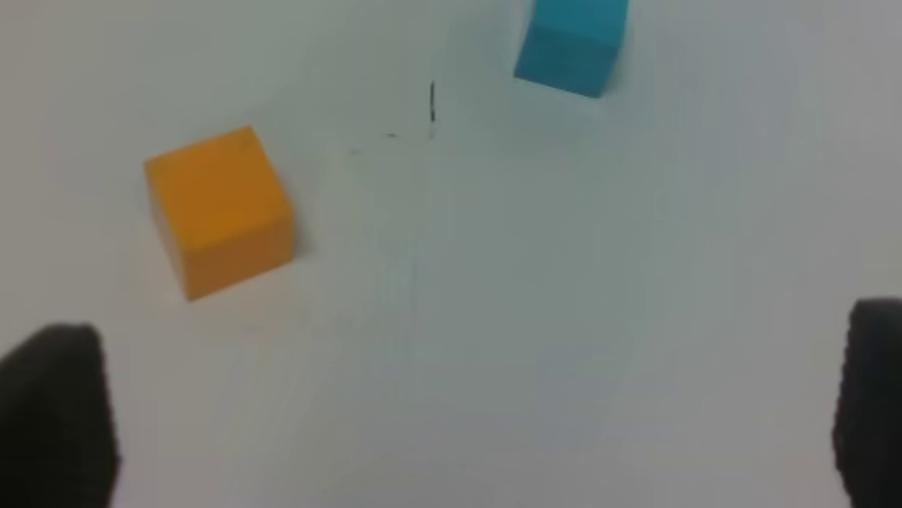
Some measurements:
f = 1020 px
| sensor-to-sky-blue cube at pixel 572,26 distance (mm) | 434 |
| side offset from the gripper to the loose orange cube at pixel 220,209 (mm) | left: 75 |
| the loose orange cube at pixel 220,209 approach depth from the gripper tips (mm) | 218 |
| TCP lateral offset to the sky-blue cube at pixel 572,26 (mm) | right: 60 |
